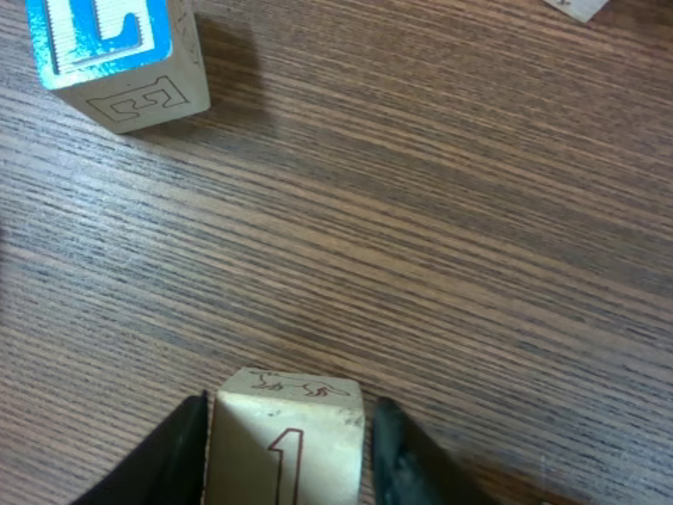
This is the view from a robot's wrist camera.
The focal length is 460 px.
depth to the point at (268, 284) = 12 centimeters
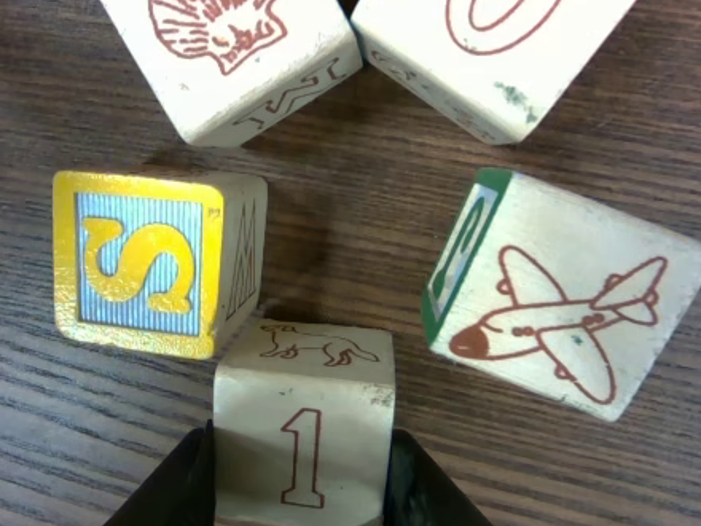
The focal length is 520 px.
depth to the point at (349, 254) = 11 centimeters
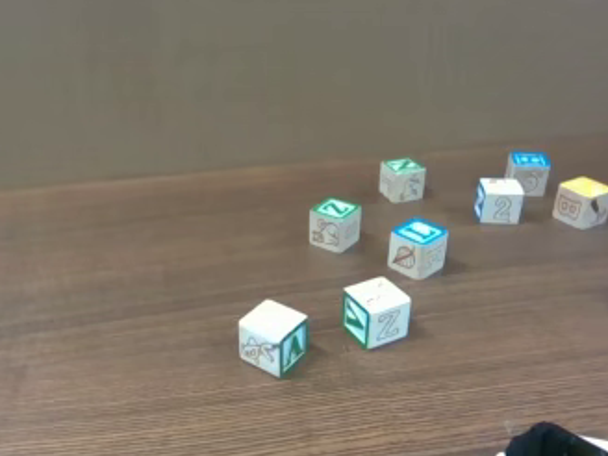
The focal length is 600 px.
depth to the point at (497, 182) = 52 centimeters
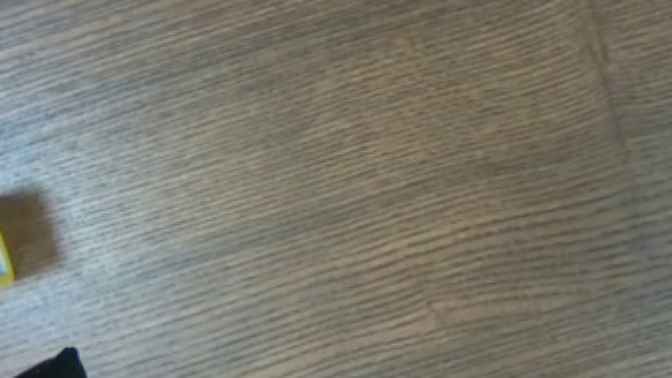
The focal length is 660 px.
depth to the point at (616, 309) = 22 centimeters
